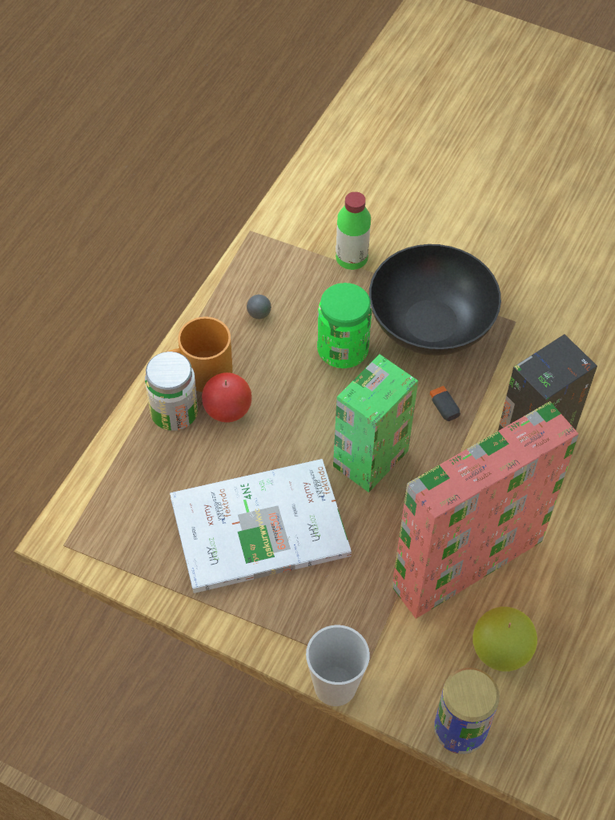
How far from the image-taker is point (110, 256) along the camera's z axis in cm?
308.5

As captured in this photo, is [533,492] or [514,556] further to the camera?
[514,556]

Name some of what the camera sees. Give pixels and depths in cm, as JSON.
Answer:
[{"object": "box", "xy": [374, 422], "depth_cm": 170.5}, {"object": "ball", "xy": [259, 307], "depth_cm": 198.2}]

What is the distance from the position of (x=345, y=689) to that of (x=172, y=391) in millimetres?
468

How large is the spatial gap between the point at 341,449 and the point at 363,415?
121 mm

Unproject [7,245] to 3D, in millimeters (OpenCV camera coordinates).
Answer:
(-685, -376, 3099)

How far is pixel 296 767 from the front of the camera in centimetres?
245.2

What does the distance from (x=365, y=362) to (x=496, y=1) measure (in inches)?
75.90

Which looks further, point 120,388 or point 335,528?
point 120,388

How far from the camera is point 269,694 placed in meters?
2.525

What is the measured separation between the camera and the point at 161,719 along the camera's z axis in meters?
2.497

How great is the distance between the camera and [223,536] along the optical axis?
5.900ft

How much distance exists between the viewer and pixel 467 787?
2.435 metres

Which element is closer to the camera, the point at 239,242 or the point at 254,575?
the point at 254,575

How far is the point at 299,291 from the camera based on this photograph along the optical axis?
2.039 metres

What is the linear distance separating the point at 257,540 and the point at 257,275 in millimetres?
457

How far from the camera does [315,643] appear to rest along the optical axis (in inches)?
64.71

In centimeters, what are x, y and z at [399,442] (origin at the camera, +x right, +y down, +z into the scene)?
(12.4, 4.4, 183.0)
